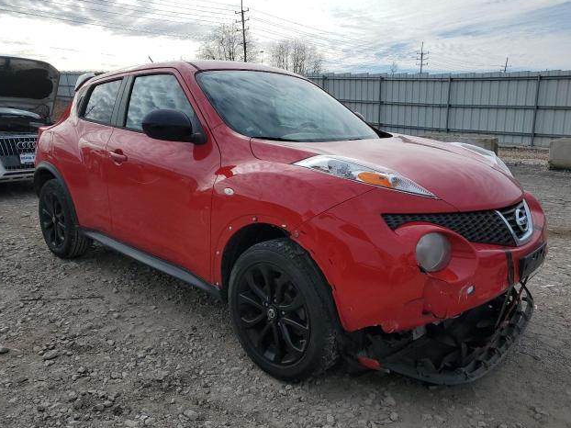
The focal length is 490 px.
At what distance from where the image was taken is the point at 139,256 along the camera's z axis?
3526 millimetres

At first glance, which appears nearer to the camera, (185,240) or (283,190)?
(283,190)

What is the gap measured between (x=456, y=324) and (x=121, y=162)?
248 cm

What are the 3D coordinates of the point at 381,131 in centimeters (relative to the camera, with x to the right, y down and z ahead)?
(75, -64, 379)

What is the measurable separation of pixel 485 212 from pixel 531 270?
0.41m

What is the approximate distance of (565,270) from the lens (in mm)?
4311

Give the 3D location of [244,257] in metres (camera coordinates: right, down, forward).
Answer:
(-0.22, 0.24, 2.64)

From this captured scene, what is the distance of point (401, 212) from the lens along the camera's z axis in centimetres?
220

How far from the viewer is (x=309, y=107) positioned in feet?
11.5

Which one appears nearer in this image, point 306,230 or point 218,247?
point 306,230

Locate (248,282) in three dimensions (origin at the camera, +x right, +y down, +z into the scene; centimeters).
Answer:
(-20, 38, 267)

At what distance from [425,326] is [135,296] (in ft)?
7.71

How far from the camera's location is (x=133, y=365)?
2868 mm

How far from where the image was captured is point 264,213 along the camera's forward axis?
2480mm

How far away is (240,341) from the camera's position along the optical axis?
2.81 metres

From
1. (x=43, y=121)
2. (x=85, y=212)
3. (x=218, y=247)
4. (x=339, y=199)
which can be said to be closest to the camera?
(x=339, y=199)

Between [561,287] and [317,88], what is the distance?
2557 millimetres

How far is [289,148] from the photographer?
2.64 m

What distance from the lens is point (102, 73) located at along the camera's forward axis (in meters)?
4.41

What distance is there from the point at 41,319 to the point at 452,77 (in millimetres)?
19204

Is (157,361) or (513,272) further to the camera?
(157,361)

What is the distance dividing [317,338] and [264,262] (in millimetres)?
473

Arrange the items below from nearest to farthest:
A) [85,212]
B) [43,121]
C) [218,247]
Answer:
[218,247]
[85,212]
[43,121]
